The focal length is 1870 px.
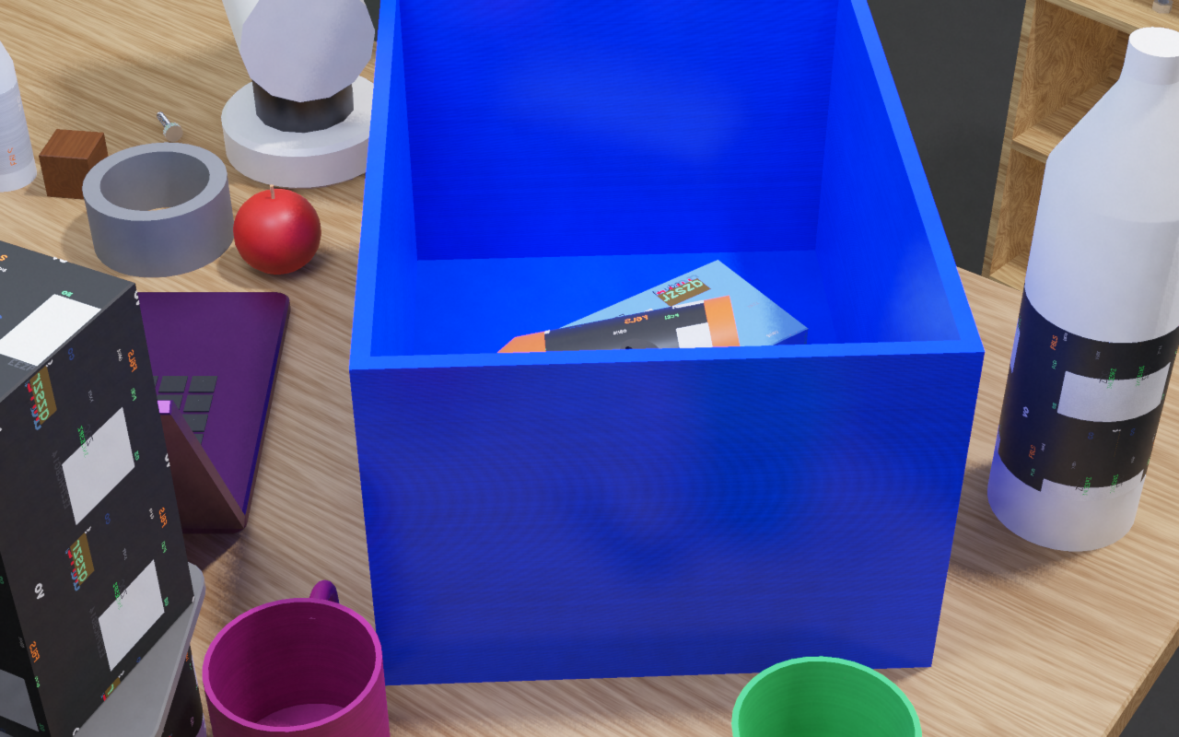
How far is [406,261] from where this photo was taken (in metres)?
1.19

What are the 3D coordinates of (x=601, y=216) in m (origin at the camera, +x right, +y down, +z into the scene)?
(0.008, -0.106, 1.299)

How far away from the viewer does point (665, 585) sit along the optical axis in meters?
0.97

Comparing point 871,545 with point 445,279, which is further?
point 445,279

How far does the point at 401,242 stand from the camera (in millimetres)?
1140

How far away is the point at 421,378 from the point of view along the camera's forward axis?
2.889ft

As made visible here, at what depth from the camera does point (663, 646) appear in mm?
1004

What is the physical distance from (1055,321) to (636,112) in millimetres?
356

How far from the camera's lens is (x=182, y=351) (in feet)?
4.01

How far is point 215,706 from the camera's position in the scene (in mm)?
897

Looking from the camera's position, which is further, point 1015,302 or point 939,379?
point 1015,302

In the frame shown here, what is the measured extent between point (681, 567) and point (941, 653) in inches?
6.66

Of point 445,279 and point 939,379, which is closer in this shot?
point 939,379

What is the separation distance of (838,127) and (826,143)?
49 mm

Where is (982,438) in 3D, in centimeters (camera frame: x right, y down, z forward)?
(24.6, 4.4, 117.3)

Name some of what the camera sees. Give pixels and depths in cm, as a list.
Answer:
- block (70, 161): 136.0 cm
- bolt (169, 128): 143.4 cm

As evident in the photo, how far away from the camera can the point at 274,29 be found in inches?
51.61

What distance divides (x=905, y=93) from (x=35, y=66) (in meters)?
1.94
